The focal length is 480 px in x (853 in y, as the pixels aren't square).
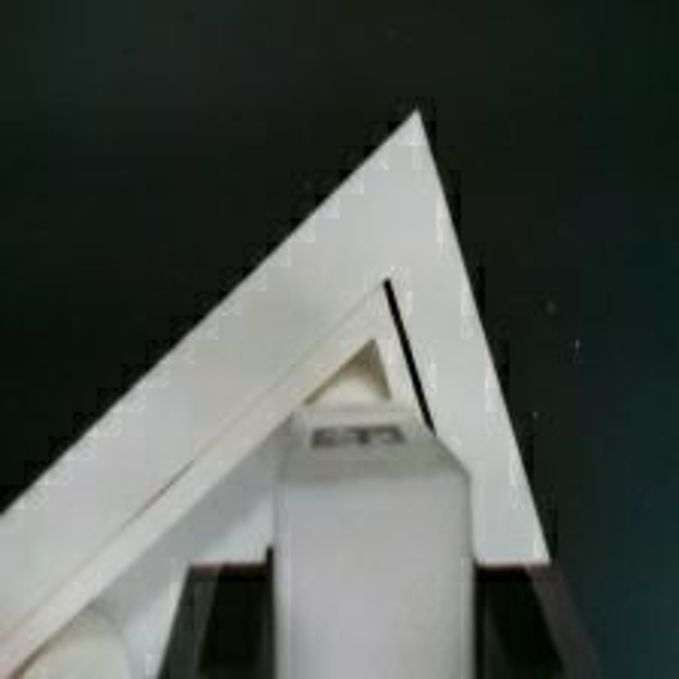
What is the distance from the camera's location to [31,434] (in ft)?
0.603

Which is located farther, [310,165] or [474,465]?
[310,165]

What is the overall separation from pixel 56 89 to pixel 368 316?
12.4cm

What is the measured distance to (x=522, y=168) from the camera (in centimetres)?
16.8

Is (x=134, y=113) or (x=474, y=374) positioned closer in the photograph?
(x=474, y=374)

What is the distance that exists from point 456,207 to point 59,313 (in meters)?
0.148

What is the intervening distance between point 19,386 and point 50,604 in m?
0.053

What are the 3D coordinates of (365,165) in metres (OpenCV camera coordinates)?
(0.006, -0.029, 0.144)

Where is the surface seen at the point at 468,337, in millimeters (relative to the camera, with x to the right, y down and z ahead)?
(38, 1, 145)

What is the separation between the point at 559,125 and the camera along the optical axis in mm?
166

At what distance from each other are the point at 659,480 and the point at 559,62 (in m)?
0.092

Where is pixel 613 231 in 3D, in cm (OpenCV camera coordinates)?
(9.4, -2.0, 16.8)

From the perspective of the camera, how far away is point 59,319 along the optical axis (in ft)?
0.590

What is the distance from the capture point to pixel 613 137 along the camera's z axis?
6.53 inches

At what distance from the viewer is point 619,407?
173 mm

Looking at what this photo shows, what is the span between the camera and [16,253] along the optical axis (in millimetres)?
178

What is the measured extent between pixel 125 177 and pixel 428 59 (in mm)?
111

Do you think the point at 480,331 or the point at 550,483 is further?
the point at 550,483

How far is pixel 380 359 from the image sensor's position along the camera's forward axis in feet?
0.493

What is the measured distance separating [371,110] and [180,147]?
0.227 feet

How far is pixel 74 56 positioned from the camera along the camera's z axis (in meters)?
0.172
